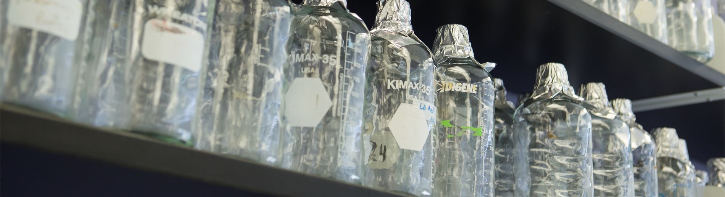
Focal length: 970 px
The true length of the aluminum foil bottle cap at (455,45), not its pixel size, is 0.1 metres.
Between the white hexagon sticker at (412,124) and the aluminum foil bottle cap at (455,45), the one that lies farther from the camera is the aluminum foil bottle cap.
The distance of the aluminum foil bottle cap at (455,45) from the white label at (173,44) is about 0.6 metres.
